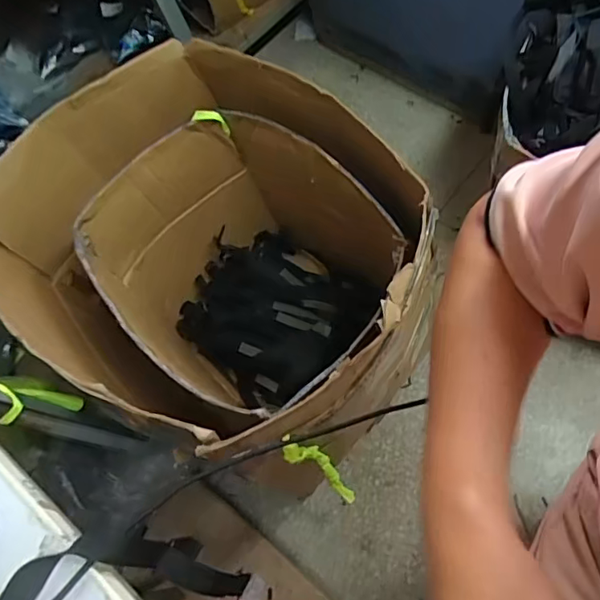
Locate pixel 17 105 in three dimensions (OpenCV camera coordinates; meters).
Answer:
(-0.690, -0.488, 1.395)

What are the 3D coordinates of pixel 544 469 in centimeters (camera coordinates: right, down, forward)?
(52.4, 36.3, 103.3)

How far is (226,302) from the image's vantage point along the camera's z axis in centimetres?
121.4

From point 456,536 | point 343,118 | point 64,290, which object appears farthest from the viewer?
point 64,290

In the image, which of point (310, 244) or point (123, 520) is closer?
point (123, 520)

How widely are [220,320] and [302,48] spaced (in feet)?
3.180

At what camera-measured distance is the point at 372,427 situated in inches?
44.78

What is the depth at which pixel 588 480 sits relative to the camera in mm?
432

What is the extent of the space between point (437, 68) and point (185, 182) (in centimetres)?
74.2

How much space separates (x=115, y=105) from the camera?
3.023 ft

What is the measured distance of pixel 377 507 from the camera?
1086mm

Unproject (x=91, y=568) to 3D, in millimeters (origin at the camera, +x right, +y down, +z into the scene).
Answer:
(-160, 212, 443)

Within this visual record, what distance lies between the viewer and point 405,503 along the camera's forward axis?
1.075 metres

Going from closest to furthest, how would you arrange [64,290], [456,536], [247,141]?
[456,536] → [247,141] → [64,290]

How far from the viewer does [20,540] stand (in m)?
0.466

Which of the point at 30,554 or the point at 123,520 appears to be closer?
the point at 30,554

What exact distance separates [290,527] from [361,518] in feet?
0.503

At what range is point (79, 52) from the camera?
1.467 metres

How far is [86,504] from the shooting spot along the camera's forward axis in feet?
2.716

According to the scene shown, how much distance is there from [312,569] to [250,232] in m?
0.740

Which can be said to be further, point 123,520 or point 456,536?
point 123,520

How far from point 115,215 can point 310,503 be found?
70.3 cm

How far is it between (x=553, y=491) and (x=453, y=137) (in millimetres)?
938
